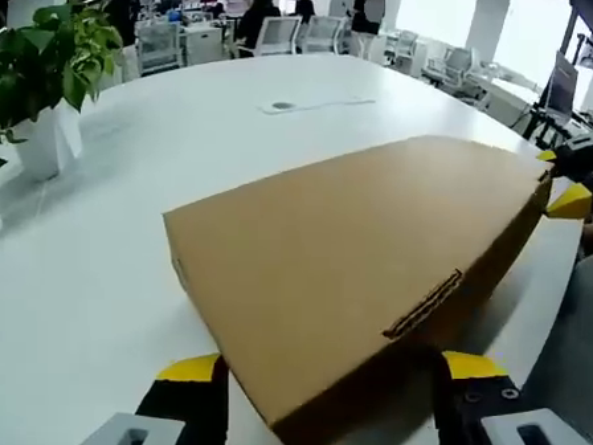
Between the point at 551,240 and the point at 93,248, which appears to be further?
the point at 551,240

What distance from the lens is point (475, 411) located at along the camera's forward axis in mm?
56

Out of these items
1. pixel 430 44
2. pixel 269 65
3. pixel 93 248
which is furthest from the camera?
pixel 430 44

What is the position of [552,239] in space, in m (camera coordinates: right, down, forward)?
(0.407, 0.023, 0.308)

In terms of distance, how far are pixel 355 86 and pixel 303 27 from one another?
2.786 m

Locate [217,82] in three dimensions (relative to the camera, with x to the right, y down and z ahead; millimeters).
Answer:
(-228, -386, 690)

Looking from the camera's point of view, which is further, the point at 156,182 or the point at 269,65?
the point at 269,65

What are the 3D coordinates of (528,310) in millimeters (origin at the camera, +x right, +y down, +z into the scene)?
(255, 97, 219)

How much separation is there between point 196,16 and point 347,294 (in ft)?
20.199

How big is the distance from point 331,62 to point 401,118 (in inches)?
22.31

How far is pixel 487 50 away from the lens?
10.951 ft

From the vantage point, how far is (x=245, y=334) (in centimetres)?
8.6

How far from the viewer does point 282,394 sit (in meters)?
0.071

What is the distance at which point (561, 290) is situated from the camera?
235mm

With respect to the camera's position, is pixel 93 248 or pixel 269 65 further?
pixel 269 65

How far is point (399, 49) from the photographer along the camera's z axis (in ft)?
12.589

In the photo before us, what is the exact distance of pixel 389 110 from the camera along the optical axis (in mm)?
597

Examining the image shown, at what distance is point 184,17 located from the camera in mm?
4066

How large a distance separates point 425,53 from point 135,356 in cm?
507.3

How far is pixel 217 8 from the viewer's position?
4.107 meters

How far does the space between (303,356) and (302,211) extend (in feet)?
0.261

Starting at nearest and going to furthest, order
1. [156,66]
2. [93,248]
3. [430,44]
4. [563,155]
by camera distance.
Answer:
[563,155] → [93,248] → [156,66] → [430,44]

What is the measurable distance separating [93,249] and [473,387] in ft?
1.149
